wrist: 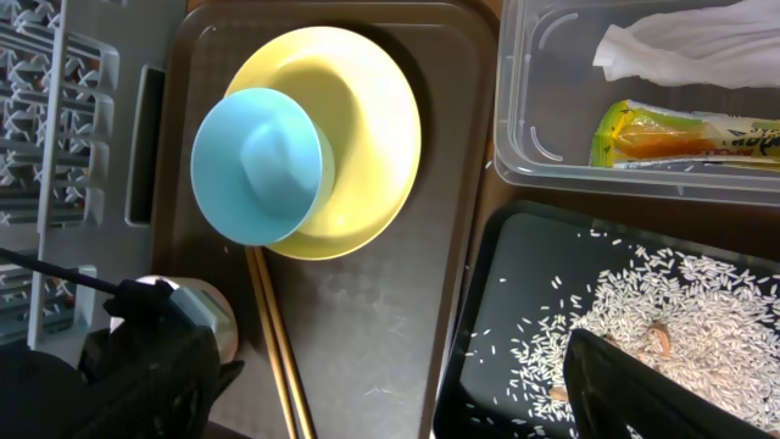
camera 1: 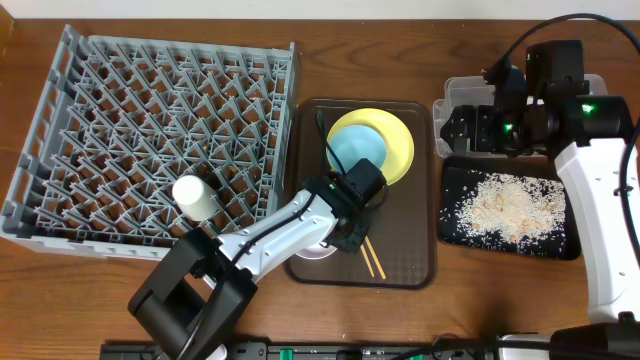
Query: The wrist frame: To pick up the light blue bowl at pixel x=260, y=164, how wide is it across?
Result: 11.5 cm
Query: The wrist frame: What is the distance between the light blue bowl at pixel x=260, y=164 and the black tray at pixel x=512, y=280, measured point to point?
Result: 23.1 cm
